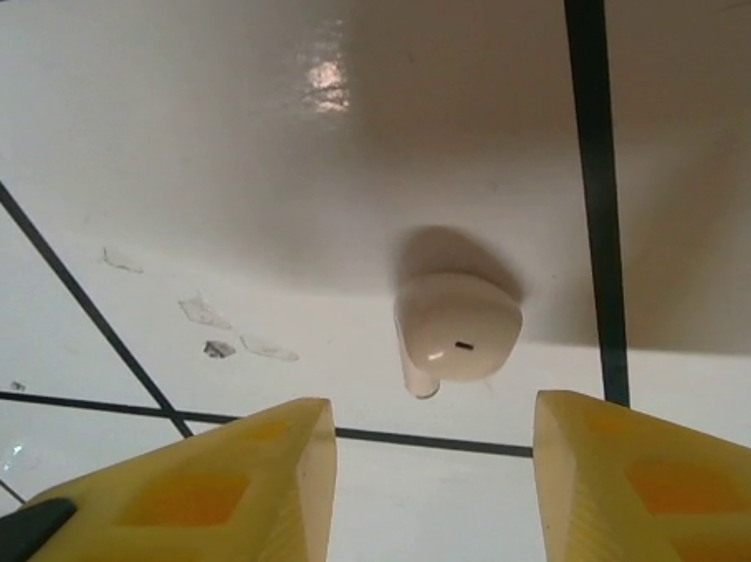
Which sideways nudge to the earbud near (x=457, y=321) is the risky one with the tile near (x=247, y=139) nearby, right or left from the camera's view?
left
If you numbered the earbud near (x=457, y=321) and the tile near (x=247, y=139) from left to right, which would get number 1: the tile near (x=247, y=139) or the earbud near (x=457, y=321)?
the tile
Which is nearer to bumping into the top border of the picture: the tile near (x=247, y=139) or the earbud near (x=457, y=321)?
the tile
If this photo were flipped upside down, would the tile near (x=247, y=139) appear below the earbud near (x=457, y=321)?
yes
